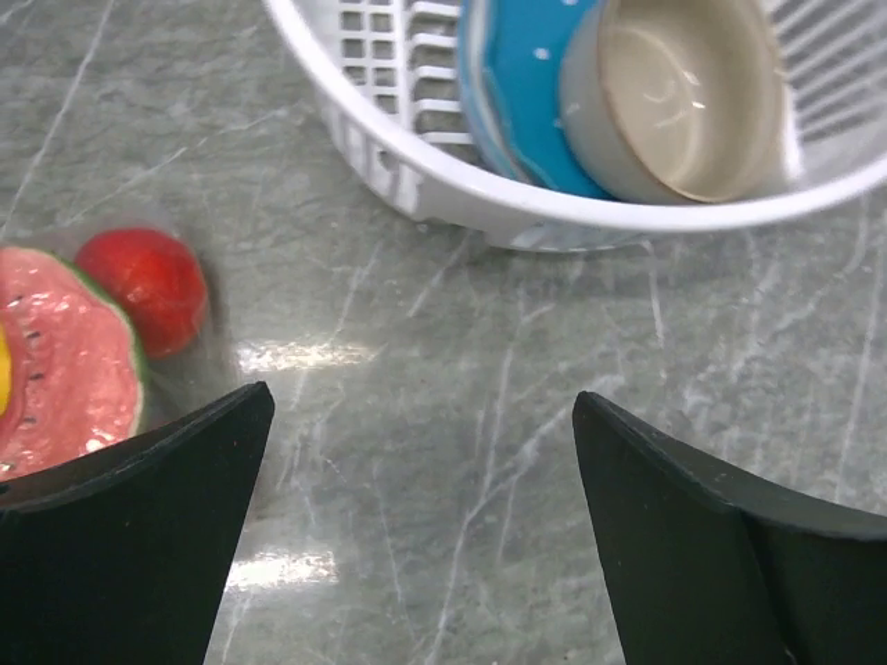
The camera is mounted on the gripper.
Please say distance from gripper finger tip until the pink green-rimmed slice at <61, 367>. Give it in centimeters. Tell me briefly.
About 21.3 cm straight-line.
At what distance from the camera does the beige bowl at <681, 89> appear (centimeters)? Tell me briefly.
The beige bowl at <681, 89> sits about 36.4 cm away.
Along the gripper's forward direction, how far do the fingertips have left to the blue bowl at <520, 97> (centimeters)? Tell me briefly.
Close to 23.6 cm.
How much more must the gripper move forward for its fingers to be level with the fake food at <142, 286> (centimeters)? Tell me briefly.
Something like 13.1 cm.
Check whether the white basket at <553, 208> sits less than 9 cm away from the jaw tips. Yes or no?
no
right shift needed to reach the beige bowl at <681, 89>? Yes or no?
yes
